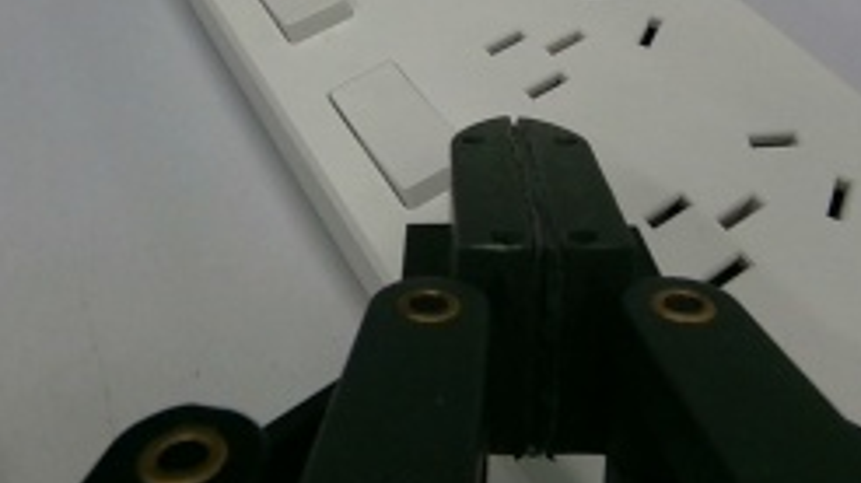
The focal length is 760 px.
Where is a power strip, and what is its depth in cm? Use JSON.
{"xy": [684, 82], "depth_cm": 13.1}
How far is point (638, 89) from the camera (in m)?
0.131
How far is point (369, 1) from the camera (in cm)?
14.9
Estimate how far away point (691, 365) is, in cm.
6.2
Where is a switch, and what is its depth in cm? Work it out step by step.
Pixel: (393, 131)
Edges: (368, 156), (433, 109)
Apparent size = √((433 − 368)² + (156 − 109)²) = 80 px
Real size ≈ 1.4 cm
Distance = focal length × real size / apparent size = 760 × 1.4 / 80 = 13.3 cm
